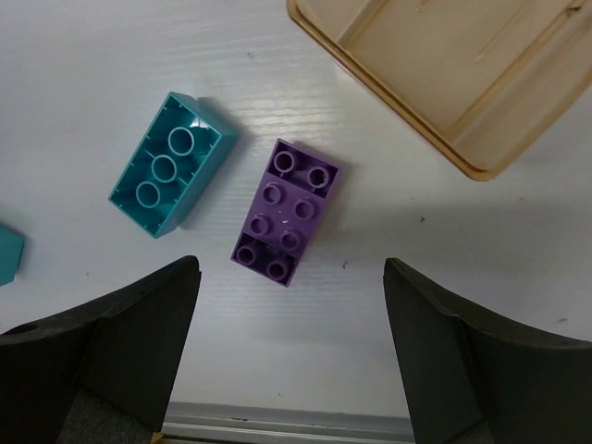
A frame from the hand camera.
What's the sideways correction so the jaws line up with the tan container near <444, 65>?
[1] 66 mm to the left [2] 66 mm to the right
[2] 66 mm to the right
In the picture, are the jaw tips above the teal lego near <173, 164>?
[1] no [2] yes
[1] no
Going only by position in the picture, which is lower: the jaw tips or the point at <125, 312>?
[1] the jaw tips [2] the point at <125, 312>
[2] the point at <125, 312>
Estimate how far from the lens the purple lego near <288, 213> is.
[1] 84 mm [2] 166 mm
[2] 166 mm
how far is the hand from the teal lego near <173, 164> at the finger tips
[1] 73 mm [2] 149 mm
[1] 73 mm
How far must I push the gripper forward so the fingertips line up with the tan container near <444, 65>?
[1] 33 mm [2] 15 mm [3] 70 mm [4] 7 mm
[3] 70 mm
